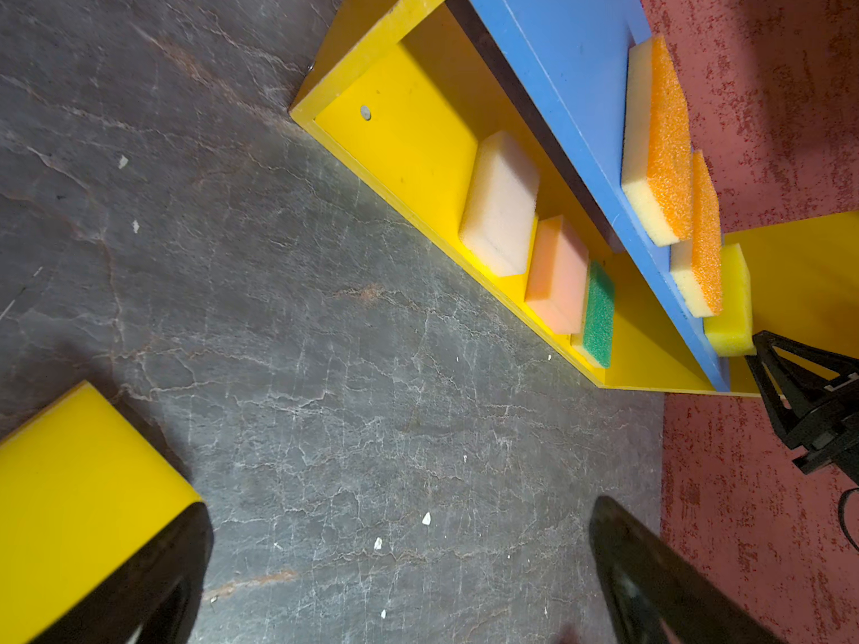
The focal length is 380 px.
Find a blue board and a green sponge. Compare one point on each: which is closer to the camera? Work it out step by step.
Blue board: pixel (565, 17), depth: about 19.8 cm
Green sponge: pixel (591, 342), depth: about 46.5 cm
Depths: 19.8 < 46.5
Closer to the camera: blue board
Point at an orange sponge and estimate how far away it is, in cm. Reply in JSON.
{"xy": [655, 182], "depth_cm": 22.3}
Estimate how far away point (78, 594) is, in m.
0.141
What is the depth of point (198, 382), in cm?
19.7
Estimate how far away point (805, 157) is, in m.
0.477
